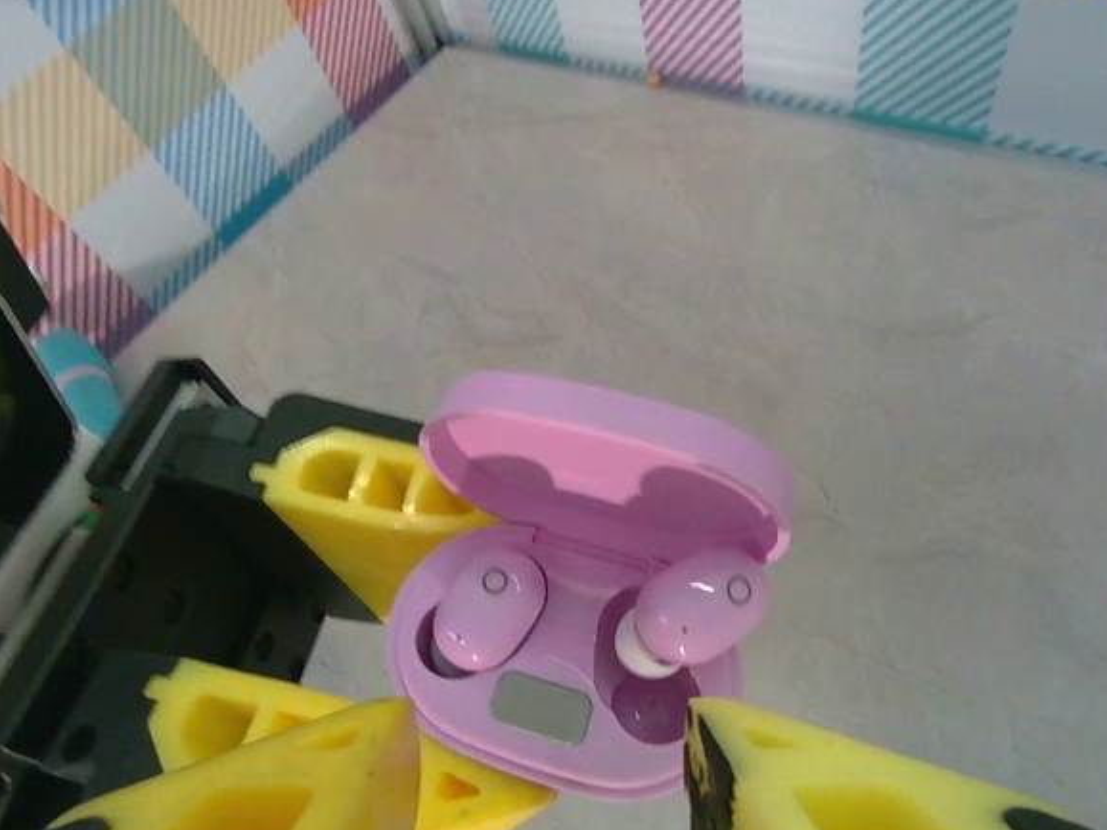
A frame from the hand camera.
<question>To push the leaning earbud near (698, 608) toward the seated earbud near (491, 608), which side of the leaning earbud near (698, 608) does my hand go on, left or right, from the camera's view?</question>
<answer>Right</answer>
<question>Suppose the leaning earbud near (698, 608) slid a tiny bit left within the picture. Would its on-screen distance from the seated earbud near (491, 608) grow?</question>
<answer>No</answer>
